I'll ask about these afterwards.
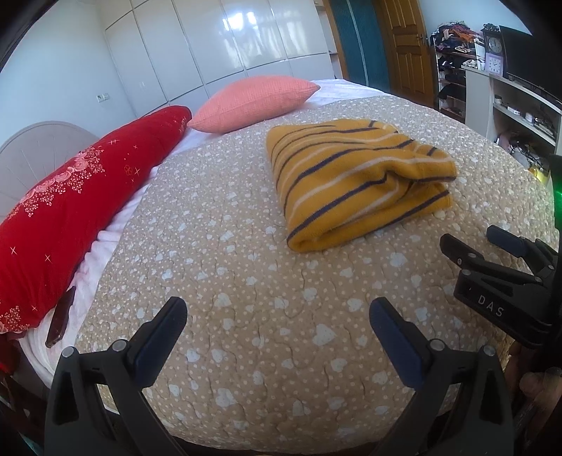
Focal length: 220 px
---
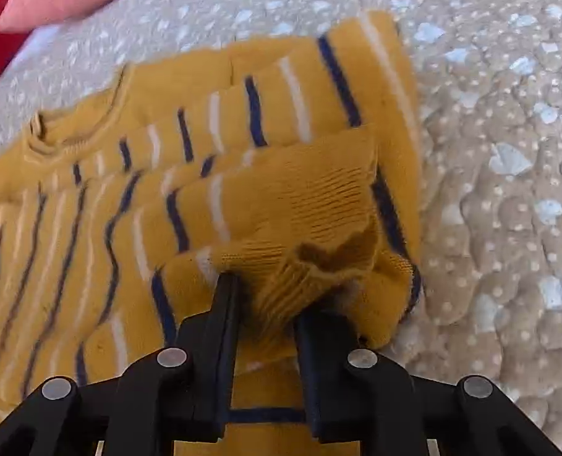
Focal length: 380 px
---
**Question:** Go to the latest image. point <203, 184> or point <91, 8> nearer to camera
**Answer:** point <203, 184>

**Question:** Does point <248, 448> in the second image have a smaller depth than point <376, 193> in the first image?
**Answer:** yes

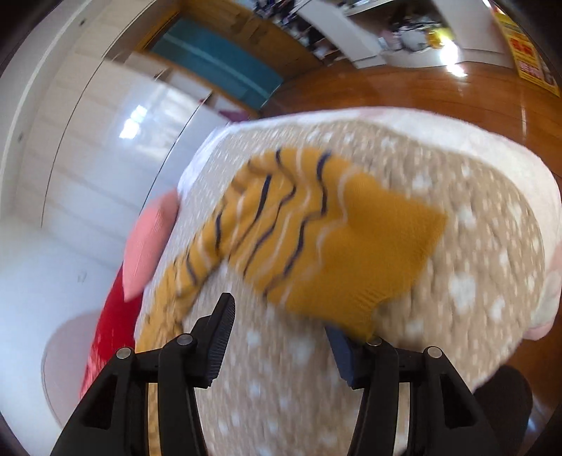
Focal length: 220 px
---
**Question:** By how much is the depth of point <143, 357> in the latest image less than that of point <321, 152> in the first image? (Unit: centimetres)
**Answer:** 14.2 centimetres

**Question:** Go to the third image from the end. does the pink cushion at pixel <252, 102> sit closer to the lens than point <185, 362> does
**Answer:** no

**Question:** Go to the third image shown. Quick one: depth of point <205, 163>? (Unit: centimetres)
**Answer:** 63.6 centimetres

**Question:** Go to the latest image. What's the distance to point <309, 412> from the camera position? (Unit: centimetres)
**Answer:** 8.2 centimetres

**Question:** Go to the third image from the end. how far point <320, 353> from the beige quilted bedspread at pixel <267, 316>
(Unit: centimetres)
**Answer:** 5.8 centimetres

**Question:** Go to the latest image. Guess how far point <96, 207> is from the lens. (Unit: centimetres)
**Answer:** 173.7 centimetres

